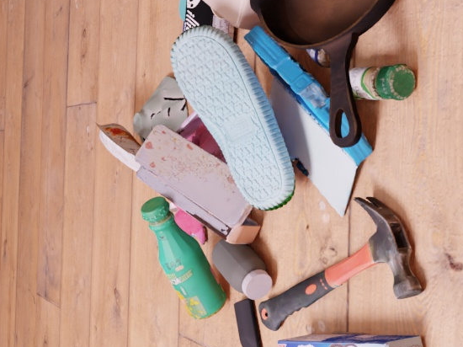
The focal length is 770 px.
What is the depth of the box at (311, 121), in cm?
102.3
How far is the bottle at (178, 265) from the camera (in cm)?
120.3
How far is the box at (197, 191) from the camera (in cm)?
118.2
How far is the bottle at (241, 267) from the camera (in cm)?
114.7
